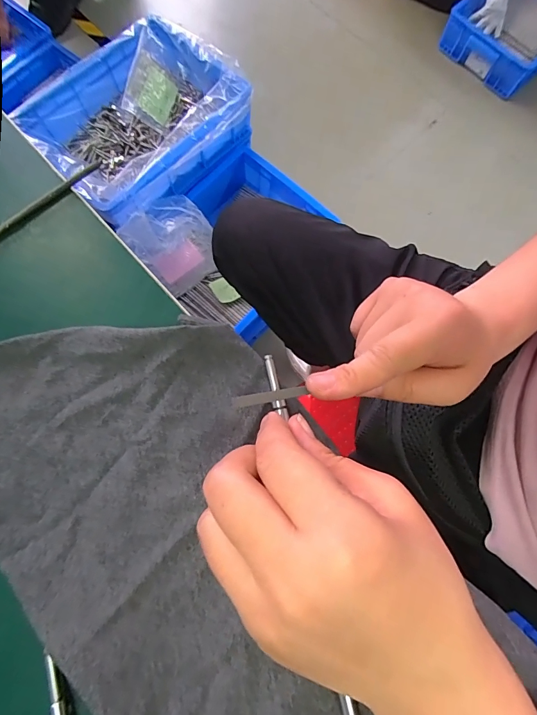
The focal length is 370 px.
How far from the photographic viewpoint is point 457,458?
27.9 centimetres

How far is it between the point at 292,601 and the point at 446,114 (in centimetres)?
136.4

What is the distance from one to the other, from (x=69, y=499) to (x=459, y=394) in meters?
0.205

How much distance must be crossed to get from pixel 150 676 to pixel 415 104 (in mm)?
1374

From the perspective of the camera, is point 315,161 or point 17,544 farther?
point 315,161

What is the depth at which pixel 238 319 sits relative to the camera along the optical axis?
31.52 inches

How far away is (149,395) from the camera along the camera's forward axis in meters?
0.181

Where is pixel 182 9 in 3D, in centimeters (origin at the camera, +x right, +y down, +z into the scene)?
(-26.6, -107.7, 111.9)

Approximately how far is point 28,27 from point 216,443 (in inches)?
50.64

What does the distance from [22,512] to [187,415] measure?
8.5 cm

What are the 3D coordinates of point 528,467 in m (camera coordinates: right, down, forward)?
(0.180, 0.075, 0.255)

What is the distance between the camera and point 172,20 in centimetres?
114.8

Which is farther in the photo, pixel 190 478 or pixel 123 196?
pixel 123 196

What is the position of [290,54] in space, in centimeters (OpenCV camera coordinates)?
(6.3, -88.2, 105.1)

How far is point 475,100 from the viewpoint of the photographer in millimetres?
1104

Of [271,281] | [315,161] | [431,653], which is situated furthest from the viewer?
[315,161]

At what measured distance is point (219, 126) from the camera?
28.08 inches

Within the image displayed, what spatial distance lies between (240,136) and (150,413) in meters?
0.803

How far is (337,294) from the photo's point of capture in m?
0.432

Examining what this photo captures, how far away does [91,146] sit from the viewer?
2.506 ft

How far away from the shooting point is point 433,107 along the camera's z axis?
1.085 m

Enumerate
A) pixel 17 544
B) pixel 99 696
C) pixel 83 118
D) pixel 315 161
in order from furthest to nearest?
1. pixel 315 161
2. pixel 83 118
3. pixel 17 544
4. pixel 99 696

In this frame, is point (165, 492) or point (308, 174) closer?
point (165, 492)
